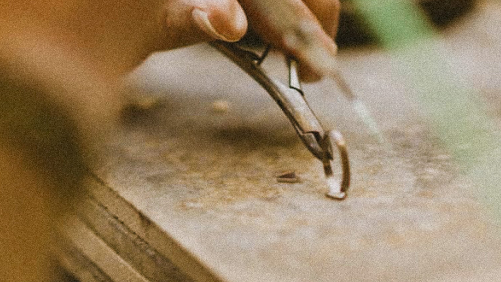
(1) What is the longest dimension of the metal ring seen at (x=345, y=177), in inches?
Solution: 0.8
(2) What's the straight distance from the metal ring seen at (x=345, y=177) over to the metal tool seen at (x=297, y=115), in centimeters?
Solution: 2.9
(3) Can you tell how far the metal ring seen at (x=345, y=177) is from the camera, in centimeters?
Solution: 39.5
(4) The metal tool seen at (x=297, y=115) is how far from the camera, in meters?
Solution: 0.415
